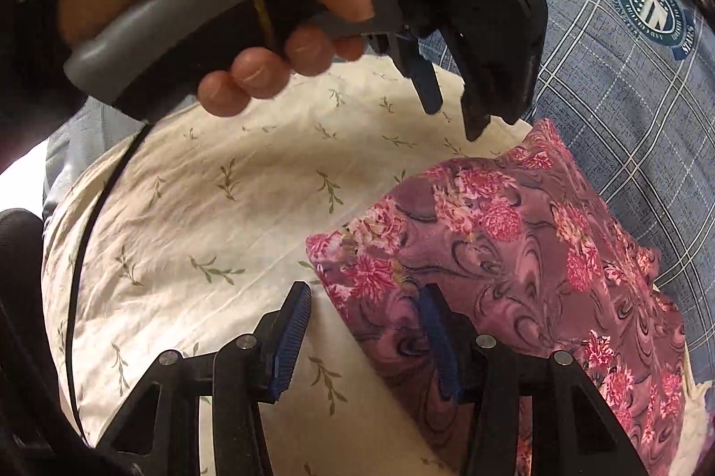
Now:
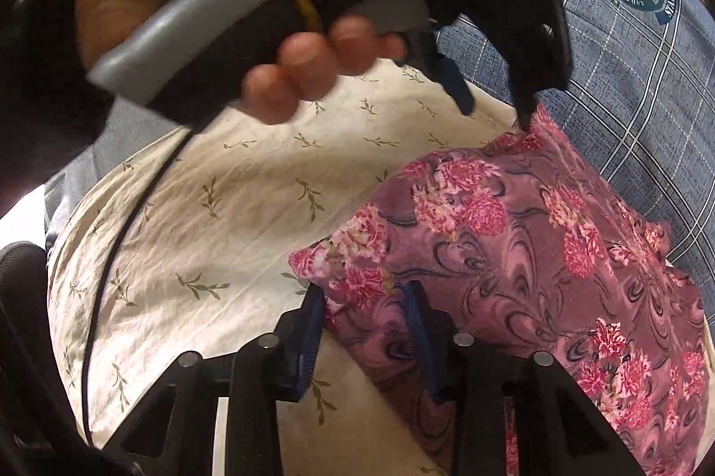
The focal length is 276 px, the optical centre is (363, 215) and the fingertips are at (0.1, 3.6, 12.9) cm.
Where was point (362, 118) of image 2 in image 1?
[381, 116]
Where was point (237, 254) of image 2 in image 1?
[255, 239]
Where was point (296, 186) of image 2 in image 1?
[316, 177]
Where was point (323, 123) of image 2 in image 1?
[343, 116]
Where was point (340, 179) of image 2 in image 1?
[360, 175]
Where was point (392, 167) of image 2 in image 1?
[409, 167]
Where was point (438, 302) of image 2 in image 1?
[454, 302]
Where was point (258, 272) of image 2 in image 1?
[275, 258]
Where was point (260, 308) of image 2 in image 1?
[276, 296]
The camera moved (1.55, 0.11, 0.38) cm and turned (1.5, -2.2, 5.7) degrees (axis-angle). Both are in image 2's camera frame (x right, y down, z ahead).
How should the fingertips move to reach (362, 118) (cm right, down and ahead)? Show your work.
In image 1: (381, 116)
Lens distortion: small
With the camera's turn undone = (381, 116) rotated by (-1.5, 2.2, -5.7) degrees = (382, 122)
Disparity in x = 382 - 362 = 20 px
Pixels from centre = 382 - 363 = 19 px
Depth = (focal length * move right - pixels from centre * move ahead) / disparity = (276 * 1.55 - 19 * 0.38) / 20 = (427.8 - 7.22) / 20 = 420.58 / 20 = 21.0 cm
Right of the camera ~ 0.0 cm
Down from the camera ~ -7.8 cm
From the fingertips = (right, down, depth) - fingertips = (0.0, -7.8, 21.0) - (0.1, 3.6, 12.9) = (-0.1, -11.4, 8.1) cm
Would closing now pinch that exact spot? no
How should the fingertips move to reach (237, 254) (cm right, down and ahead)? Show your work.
In image 1: (255, 239)
Lens distortion: too large to triangulate
Depth ~ 12.6 cm
Right of the camera ~ -6.2 cm
Down from the camera ~ 1.9 cm
From the fingertips = (right, down, depth) - fingertips = (-6.2, 1.9, 12.6) - (0.1, 3.6, 12.9) = (-6.3, -1.7, -0.3) cm
Would closing now pinch that exact spot? no
